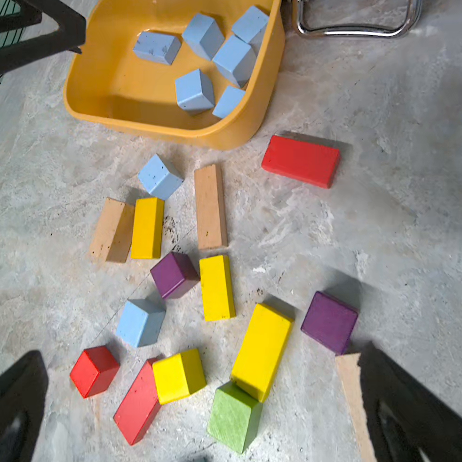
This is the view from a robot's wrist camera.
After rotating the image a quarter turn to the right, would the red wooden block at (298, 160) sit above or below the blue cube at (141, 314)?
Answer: below
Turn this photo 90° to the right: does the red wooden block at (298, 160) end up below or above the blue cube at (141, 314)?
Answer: below
